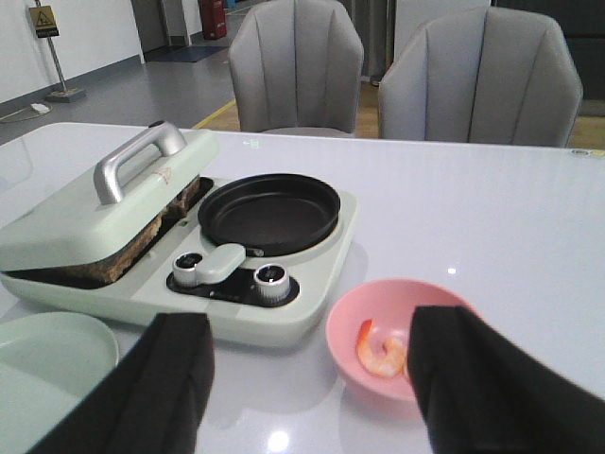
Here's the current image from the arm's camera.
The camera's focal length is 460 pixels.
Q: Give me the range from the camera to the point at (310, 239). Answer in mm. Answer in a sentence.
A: From the viewpoint of this photo, the point at (310, 239) is 482 mm away.
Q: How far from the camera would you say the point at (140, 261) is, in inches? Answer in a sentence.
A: The range from the camera to the point at (140, 261) is 19.2 in.
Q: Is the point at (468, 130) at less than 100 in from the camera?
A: yes
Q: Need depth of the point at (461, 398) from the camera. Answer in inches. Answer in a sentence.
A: The estimated depth of the point at (461, 398) from the camera is 3.1 in.
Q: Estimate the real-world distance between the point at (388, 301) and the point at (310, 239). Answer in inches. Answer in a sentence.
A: The point at (310, 239) lies at a distance from the point at (388, 301) of about 4.0 in.
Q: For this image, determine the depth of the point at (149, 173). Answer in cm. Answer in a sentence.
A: The point at (149, 173) lies at roughly 49.9 cm from the camera.
